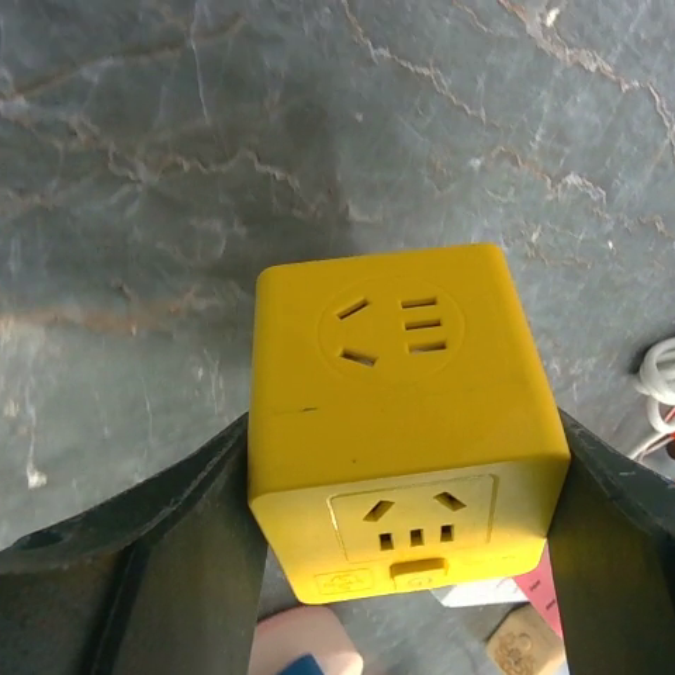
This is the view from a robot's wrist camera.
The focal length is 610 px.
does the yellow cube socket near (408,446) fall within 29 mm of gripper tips No
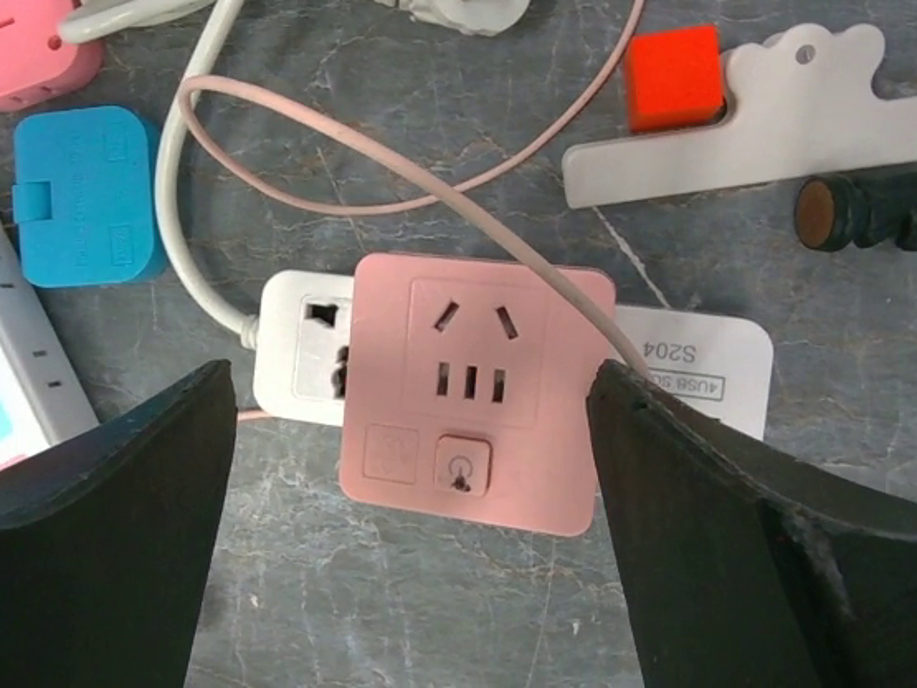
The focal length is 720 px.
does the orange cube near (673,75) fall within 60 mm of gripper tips No
